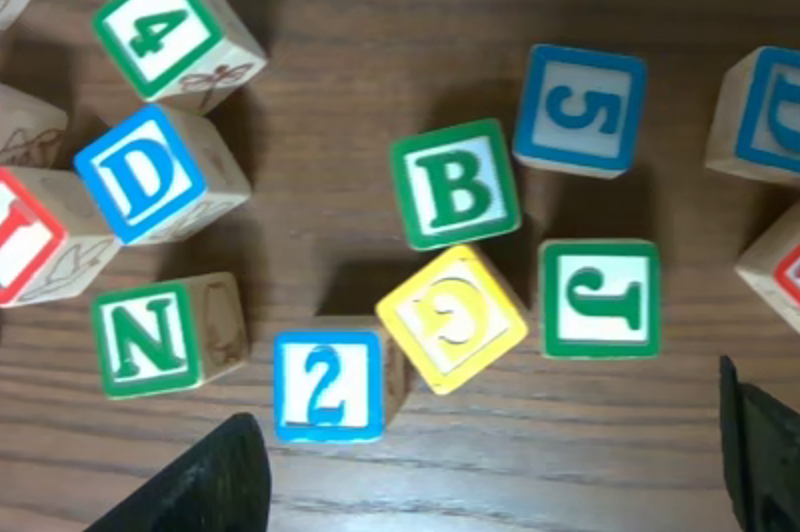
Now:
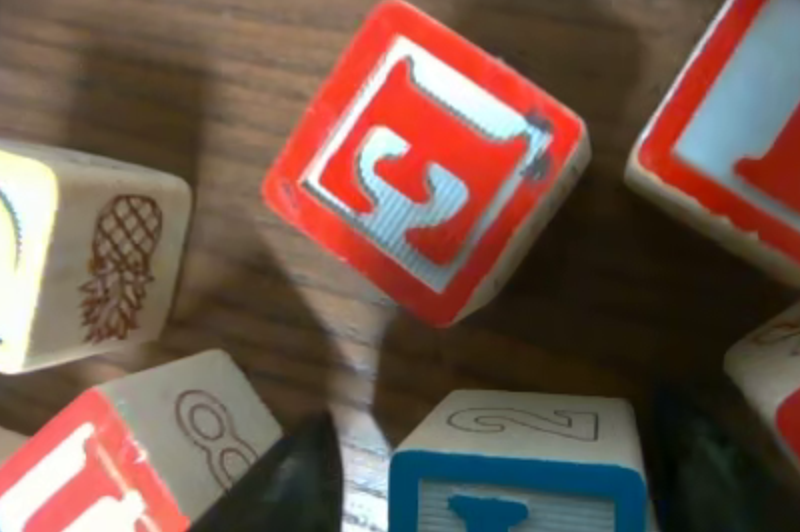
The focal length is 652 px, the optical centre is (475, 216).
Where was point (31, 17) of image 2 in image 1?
out of view
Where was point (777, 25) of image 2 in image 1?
out of view
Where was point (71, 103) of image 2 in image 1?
out of view
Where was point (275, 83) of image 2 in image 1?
out of view
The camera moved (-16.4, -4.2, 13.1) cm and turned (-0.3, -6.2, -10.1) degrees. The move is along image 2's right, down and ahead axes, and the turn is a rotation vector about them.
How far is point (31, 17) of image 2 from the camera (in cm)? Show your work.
In image 1: out of view, so can't triangulate
Estimated depth ~ 12.5 cm
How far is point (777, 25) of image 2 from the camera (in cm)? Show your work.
In image 1: out of view, so can't triangulate
Estimated depth ~ 7.0 cm
